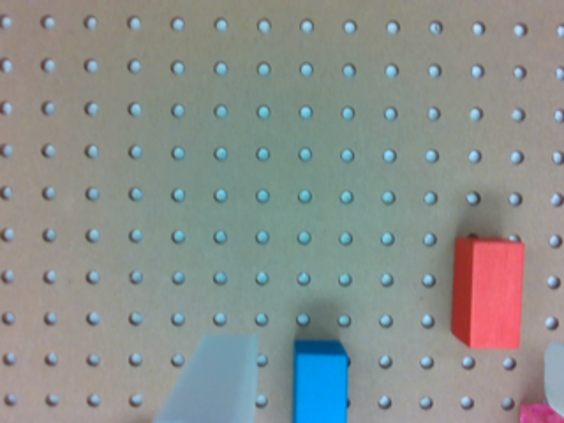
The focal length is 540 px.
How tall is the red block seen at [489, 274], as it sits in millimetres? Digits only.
30
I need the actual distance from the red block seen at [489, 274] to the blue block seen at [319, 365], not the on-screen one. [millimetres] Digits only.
106
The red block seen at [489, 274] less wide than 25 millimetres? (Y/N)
N
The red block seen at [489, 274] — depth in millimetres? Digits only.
299
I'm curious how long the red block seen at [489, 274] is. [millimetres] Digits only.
60
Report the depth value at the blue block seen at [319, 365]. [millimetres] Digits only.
301
